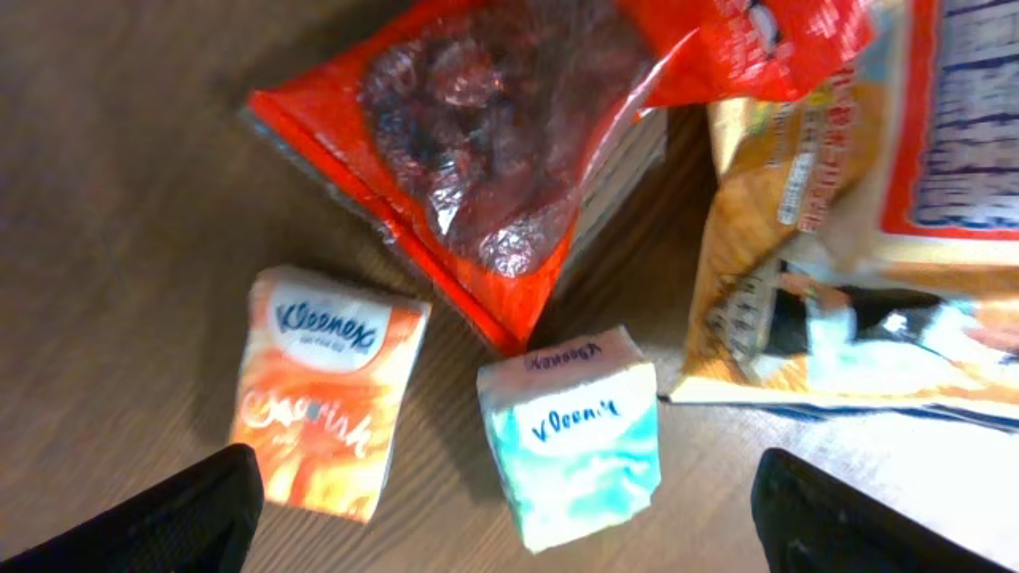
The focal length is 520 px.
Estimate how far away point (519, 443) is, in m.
0.162
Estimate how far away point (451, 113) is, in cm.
14.4
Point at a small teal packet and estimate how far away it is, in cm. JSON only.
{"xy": [567, 395], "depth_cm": 15.8}
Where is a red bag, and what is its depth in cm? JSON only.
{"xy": [454, 121], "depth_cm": 14.4}
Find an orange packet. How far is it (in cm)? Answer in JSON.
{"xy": [335, 333], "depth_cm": 15.7}
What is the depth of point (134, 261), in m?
0.176
